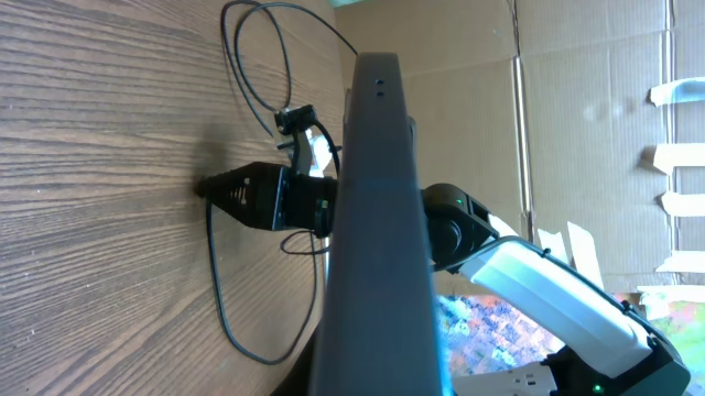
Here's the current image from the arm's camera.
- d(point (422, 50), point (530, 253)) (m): 0.71
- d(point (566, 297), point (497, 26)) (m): 0.74
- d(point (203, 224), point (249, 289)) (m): 0.12
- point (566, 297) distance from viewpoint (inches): 13
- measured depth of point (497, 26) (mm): 855
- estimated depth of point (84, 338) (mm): 259
